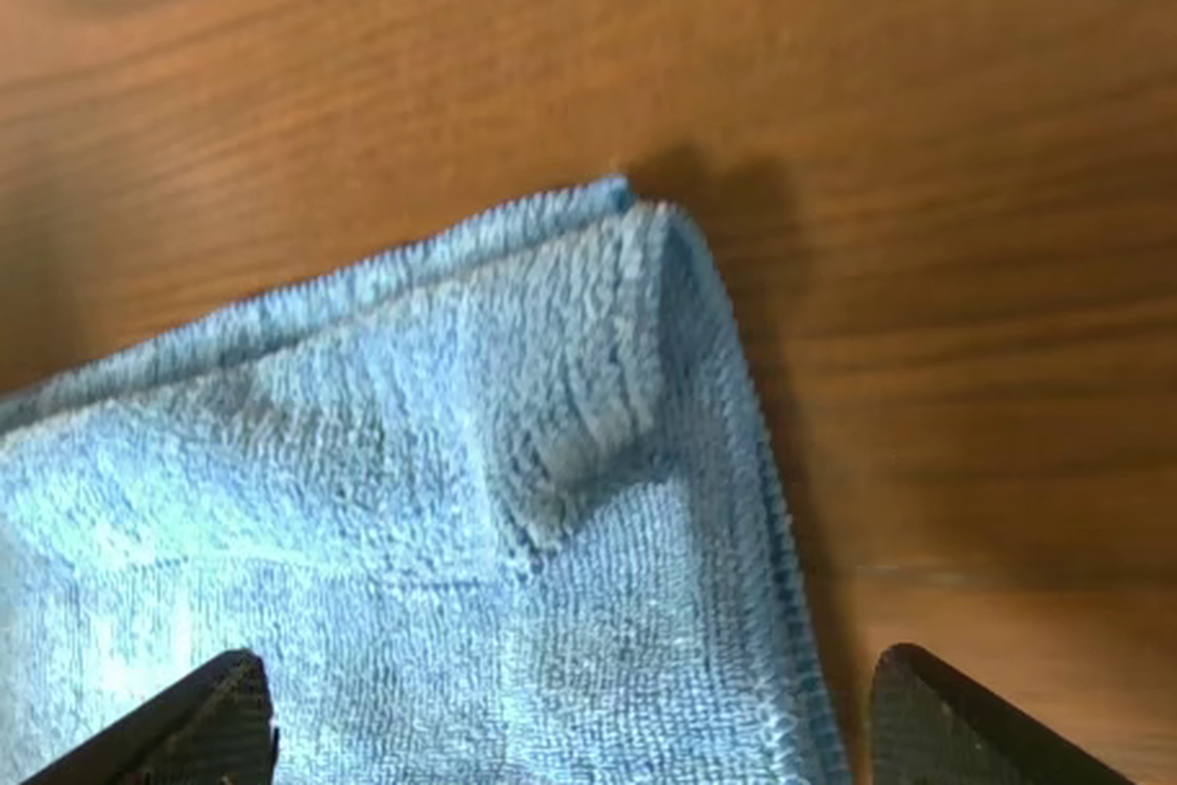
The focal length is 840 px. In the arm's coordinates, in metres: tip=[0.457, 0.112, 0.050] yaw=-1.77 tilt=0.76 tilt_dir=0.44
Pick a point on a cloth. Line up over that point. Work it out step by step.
Cloth: pixel (416, 484)
Where the gripper would land: (707, 662)
Gap right in the picture ≈ -0.049 m
Gap up in the picture ≈ 0.029 m
Picture right, in the arm's axes = (cos(yaw), sin(yaw)) = (cos(-1.77), sin(-1.77)) = (-0.198, -0.980)
Picture up, in the arm's axes = (-sin(yaw), cos(yaw)) = (0.980, -0.198)
Move = gap right × picture right + gap up × picture up = -0.049 × (-0.198, -0.980) + 0.029 × (0.980, -0.198) = (0.038, 0.042) m
New position = tip + move = (0.457, 0.112) + (0.038, 0.042) = (0.495, 0.154) m
Distance to move = √(0.038² + 0.042²) = 0.057 m
Already lined up (within 0.02 m)? 0.057 ≥ 0.02, so no
